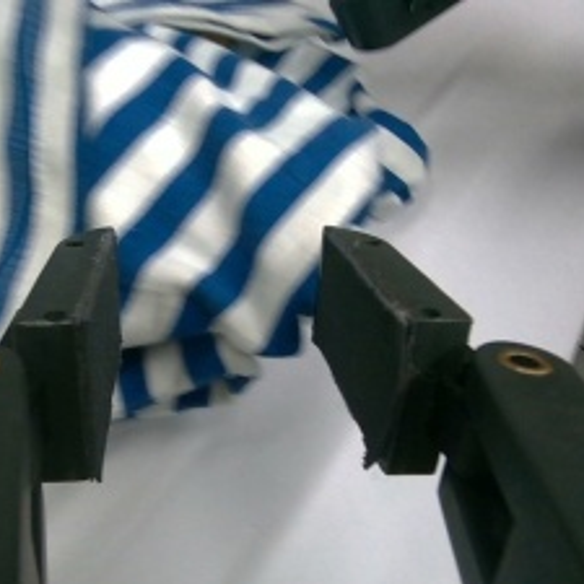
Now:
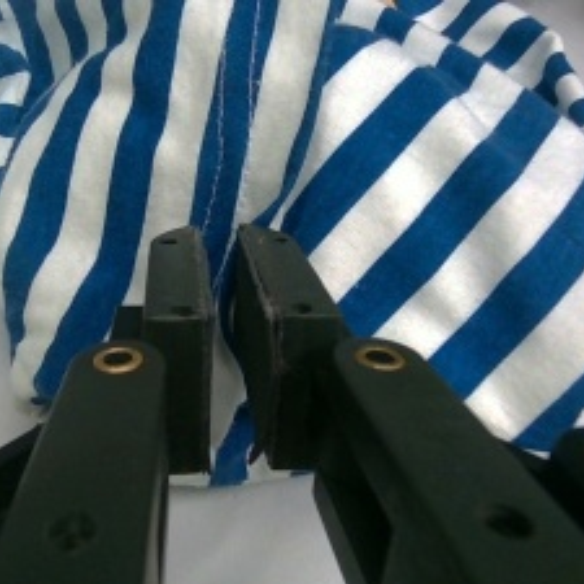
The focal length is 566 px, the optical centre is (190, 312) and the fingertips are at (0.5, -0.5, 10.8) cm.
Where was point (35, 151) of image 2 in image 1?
out of view
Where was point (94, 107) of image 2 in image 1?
out of view
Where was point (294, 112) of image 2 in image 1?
[69, 90]
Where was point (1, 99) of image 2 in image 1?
out of view
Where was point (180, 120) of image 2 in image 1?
out of view
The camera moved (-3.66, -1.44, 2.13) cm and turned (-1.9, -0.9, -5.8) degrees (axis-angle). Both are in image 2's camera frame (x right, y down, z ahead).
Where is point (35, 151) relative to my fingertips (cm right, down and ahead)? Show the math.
In image 1: out of view, so can't triangulate
Estimated depth ≈ 12.0 cm
Right of the camera = (x - centre x) * depth / focal length = (35 - 190) * 12.0 / 566 = -3.3 cm
Down from the camera = (y - centre y) * depth / focal length = (151 - 312) * 12.0 / 566 = -3.4 cm
Offset = (right, down, depth) - fingertips = (-3.3, -3.4, 12.0) - (0.5, -0.5, 10.8) = (-3.8, -2.9, 1.2) cm
Would closing now pinch that exact spot? no
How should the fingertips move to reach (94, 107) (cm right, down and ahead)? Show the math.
In image 1: out of view, so can't triangulate
Estimated depth ≈ 11.4 cm
Right of the camera = (x - centre x) * depth / focal length = (94 - 190) * 11.4 / 566 = -1.9 cm
Down from the camera = (y - centre y) * depth / focal length = (107 - 312) * 11.4 / 566 = -4.1 cm
Offset = (right, down, depth) - fingertips = (-1.9, -4.1, 11.4) - (0.5, -0.5, 10.8) = (-2.4, -3.6, 0.6) cm
Would closing now pinch that exact spot? no
